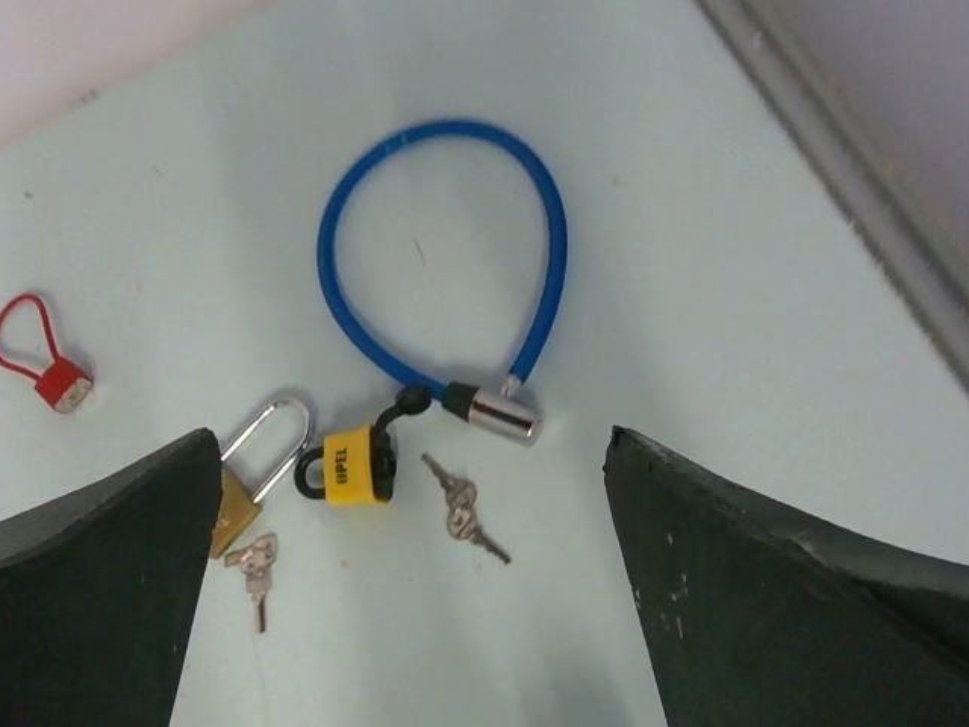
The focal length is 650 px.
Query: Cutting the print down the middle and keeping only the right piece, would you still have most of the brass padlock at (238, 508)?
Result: No
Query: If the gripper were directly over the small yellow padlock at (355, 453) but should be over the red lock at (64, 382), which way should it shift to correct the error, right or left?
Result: Left
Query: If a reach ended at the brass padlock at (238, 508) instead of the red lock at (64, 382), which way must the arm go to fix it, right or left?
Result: Left
